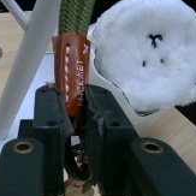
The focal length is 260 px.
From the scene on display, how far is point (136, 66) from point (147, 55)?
0.063 feet

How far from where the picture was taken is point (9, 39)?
1.272 feet

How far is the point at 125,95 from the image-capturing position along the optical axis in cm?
28.1

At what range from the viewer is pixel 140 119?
302 mm

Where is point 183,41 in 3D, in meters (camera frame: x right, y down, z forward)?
(0.096, -0.065, 0.319)

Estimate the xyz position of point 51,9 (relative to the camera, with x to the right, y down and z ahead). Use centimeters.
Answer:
(-3.0, -5.7, 16.3)

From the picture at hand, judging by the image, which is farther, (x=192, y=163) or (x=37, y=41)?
(x=192, y=163)

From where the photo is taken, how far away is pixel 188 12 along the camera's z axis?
0.308 m

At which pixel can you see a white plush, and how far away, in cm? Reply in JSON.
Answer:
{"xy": [149, 51], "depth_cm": 30.1}

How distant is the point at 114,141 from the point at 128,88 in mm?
216

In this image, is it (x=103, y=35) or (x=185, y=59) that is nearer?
(x=103, y=35)

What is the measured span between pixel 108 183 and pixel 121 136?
0.015 metres

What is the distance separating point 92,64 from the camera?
26.7 centimetres

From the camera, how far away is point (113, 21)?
10.47 inches

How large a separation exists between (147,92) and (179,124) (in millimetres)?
188

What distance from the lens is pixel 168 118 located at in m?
0.457

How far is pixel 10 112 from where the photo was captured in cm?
22.2

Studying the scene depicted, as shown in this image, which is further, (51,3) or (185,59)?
(185,59)
